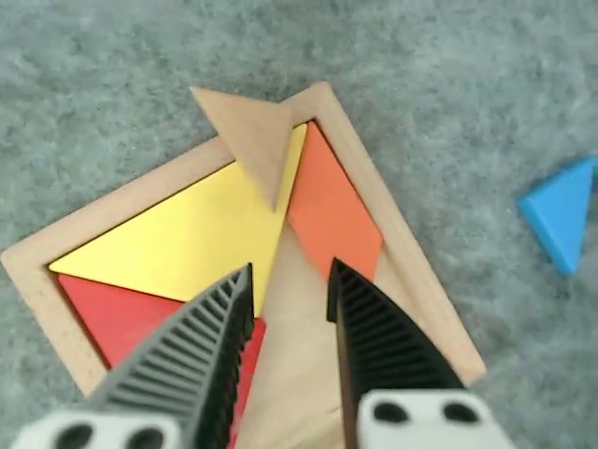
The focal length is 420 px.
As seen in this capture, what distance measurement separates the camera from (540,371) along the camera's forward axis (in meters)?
0.152

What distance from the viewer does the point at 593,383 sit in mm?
155

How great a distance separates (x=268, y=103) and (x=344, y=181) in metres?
0.035

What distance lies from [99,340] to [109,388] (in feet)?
0.178

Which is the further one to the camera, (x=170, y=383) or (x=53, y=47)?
(x=53, y=47)

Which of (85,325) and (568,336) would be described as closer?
(85,325)

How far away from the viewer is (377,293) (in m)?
0.111

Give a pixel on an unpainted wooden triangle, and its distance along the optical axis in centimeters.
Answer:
(253, 136), 13.1 centimeters

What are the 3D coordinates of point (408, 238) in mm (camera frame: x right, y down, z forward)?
(40, 6, 141)

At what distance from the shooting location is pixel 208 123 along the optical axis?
14.2 centimetres

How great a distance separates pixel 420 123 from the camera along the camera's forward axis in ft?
0.500

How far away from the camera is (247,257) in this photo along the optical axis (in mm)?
135

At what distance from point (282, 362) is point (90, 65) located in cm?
11.5

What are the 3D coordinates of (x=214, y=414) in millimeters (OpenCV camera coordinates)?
(-14, 37, 80)

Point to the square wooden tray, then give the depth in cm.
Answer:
(422, 282), 14.1 cm

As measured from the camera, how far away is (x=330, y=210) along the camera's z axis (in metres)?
0.139

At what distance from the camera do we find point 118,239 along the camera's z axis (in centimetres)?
13.0

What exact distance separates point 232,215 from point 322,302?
4.2 cm
